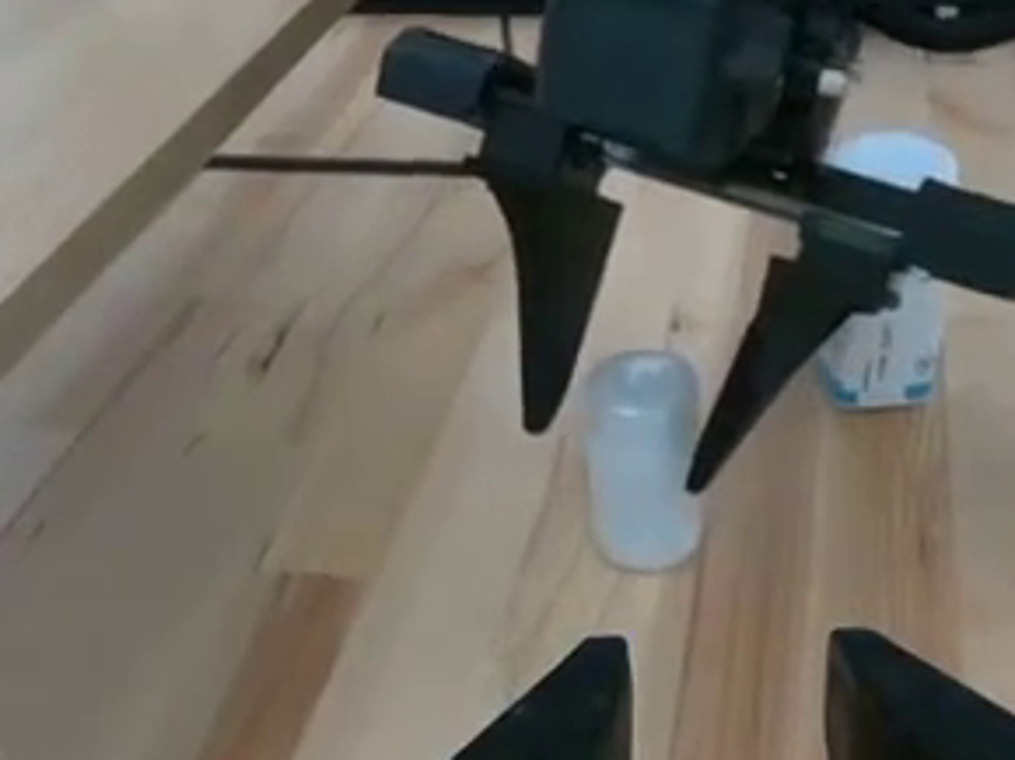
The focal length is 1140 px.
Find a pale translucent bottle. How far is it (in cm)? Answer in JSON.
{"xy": [645, 387], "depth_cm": 31.8}
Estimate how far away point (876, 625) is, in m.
0.33
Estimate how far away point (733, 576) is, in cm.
34.6
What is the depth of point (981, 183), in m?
0.53
